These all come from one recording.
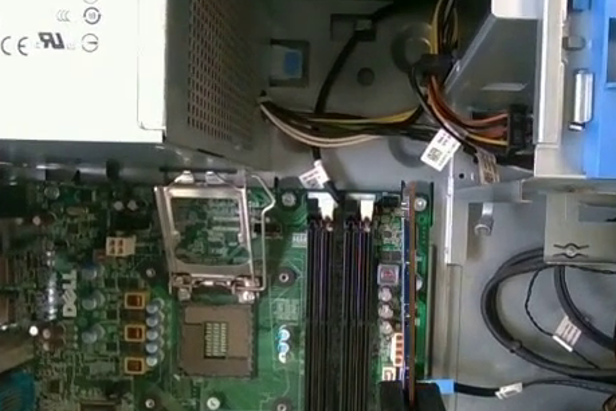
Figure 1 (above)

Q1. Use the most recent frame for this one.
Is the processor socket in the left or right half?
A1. Left.

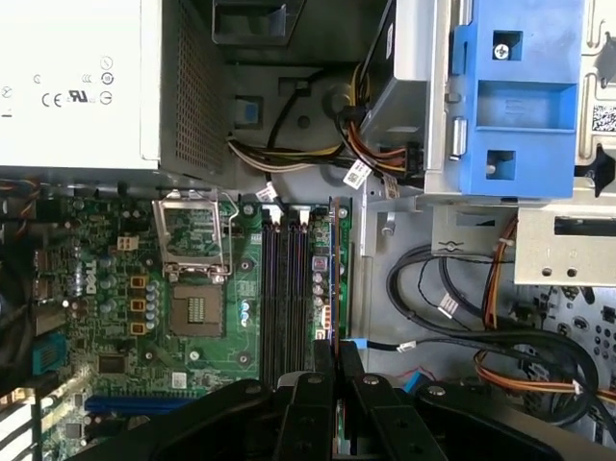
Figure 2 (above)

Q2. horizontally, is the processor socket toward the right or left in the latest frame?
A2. Left.

